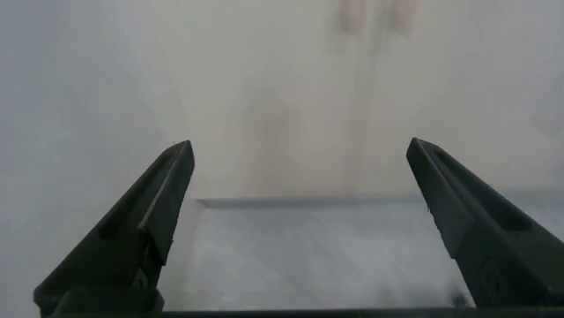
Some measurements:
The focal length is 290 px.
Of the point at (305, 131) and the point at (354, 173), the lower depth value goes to the point at (305, 131).
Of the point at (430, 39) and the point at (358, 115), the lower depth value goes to the point at (430, 39).
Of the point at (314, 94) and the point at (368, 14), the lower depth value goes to the point at (368, 14).
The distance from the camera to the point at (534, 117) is 63.8 cm.
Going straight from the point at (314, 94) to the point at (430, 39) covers 22.9 cm.
